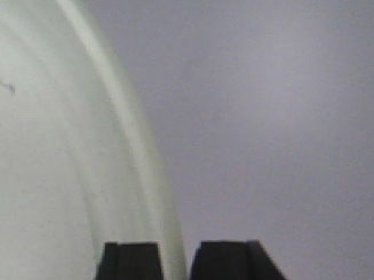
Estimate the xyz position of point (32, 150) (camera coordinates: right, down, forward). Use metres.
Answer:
(-0.039, 0.003, 0.144)

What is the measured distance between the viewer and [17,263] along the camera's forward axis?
14.7cm

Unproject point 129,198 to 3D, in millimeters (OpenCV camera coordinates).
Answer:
(-13, 13, 128)

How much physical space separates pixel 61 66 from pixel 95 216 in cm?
3.7

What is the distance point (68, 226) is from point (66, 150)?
19 millimetres

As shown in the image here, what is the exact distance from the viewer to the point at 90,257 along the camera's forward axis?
13.8 centimetres

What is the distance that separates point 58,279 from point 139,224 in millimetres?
31

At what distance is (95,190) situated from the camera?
0.136 meters

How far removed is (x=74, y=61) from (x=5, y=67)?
1.01 inches

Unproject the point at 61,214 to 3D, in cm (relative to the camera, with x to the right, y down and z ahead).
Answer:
(-3.1, 1.9, 14.1)

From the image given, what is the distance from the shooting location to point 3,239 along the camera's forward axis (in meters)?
0.149

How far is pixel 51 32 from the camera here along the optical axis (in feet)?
0.429

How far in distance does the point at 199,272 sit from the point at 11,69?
0.076 metres

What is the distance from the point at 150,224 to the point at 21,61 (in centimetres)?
5.5

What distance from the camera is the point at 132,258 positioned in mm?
101

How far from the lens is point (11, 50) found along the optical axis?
0.142 metres

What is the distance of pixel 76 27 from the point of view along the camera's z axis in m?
0.122

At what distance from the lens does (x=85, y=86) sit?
0.428 feet
